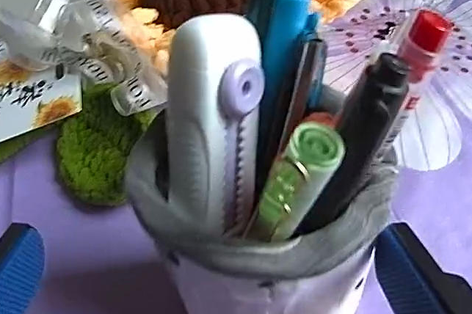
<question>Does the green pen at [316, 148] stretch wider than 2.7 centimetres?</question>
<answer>No</answer>
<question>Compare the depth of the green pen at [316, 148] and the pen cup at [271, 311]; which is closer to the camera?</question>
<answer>Pretty sure it's the green pen.</answer>
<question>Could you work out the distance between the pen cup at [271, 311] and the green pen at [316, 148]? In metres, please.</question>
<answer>0.049 metres or so.</answer>
